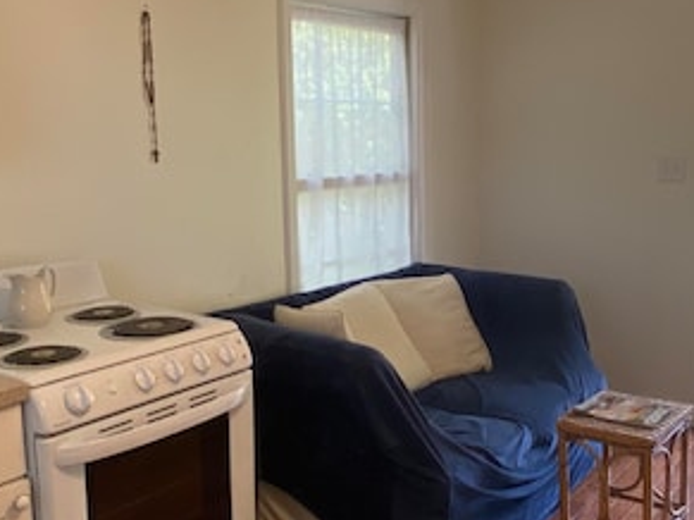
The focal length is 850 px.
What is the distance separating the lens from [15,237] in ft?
7.90

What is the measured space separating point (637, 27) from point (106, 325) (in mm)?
2862

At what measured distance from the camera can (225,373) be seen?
2.07 metres

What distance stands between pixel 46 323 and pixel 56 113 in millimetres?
640

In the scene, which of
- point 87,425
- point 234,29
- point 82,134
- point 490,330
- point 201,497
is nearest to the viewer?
point 87,425

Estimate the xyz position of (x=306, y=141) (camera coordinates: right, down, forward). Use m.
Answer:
(-0.16, -0.47, 3.40)

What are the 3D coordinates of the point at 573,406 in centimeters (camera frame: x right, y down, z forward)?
(82, 53, 306)

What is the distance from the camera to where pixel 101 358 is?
72.9 inches

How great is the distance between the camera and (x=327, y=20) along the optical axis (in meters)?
3.47

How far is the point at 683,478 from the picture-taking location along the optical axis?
279cm

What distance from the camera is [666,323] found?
12.9 feet

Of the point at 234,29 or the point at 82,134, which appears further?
the point at 234,29

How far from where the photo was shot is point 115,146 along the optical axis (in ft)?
8.72

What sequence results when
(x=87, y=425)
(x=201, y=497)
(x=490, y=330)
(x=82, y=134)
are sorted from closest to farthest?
1. (x=87, y=425)
2. (x=201, y=497)
3. (x=82, y=134)
4. (x=490, y=330)

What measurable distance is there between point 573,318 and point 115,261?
6.21 feet

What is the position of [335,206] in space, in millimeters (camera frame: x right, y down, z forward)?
(-50, -227, 3577)

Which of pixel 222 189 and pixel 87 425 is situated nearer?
pixel 87 425

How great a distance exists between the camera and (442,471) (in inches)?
93.8

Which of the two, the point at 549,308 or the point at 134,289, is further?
the point at 549,308

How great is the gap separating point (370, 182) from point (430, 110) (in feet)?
1.82

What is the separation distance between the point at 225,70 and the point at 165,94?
284 mm

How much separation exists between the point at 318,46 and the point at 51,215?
55.5 inches

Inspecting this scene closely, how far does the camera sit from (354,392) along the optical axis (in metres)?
2.42
